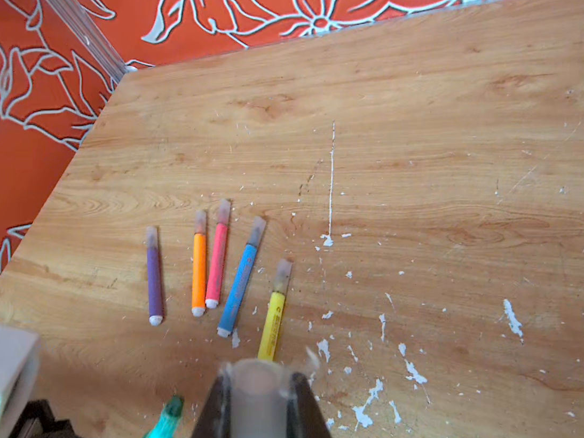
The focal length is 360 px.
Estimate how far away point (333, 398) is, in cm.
31.6
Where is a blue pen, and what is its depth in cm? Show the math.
Location: (240, 283)
Edges: (223, 337), (259, 216)
Apparent size = sqrt((259 - 223)^2 + (337 - 216)^2) = 126 px
Actual size: about 13.6 cm
Depth = focal length * actual size / apparent size = 360 * 13.6 / 126 = 38.9 cm
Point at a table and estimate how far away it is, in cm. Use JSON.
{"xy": [536, 156], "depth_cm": 35.9}
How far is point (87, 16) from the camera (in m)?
0.78
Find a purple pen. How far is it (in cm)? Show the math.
Location: (153, 280)
Edges: (151, 226), (157, 325)
Apparent size = sqrt((157 - 151)^2 + (325 - 226)^2) = 99 px
Actual size: about 13.7 cm
Depth = focal length * actual size / apparent size = 360 * 13.7 / 99 = 49.8 cm
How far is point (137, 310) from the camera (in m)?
0.46
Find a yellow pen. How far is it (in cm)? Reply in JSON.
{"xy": [272, 321], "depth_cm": 36.2}
